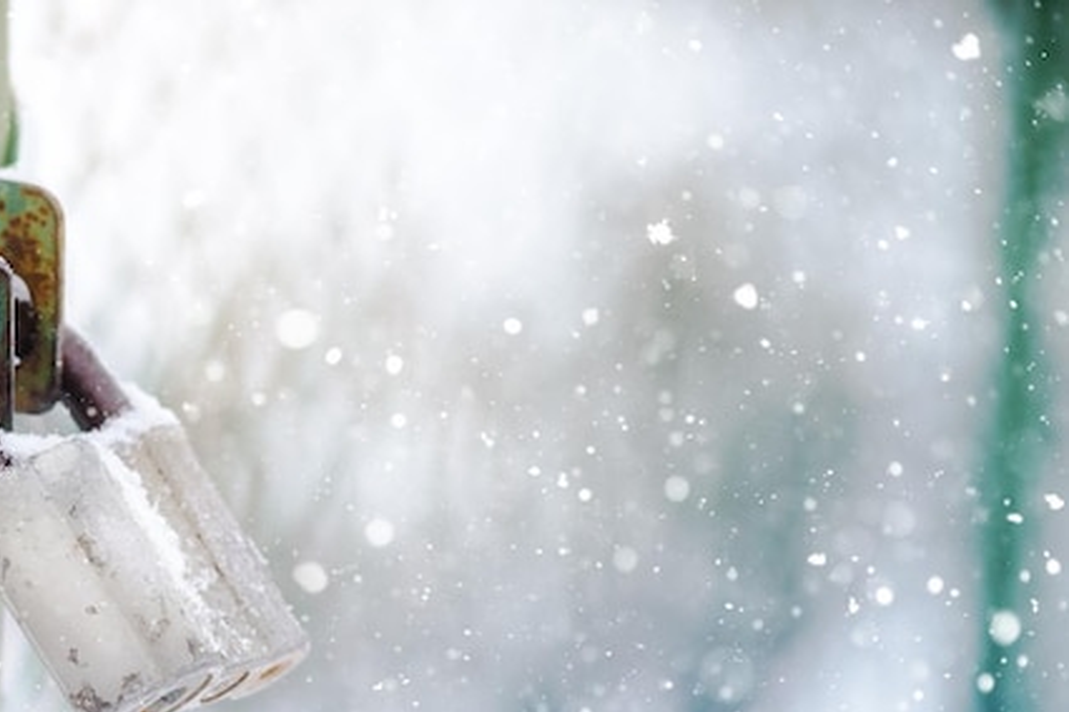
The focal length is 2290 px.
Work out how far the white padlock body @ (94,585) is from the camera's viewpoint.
Roughly 38.7 cm.
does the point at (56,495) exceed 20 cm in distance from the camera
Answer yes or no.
Yes
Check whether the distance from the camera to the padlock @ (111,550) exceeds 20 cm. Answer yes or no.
Yes
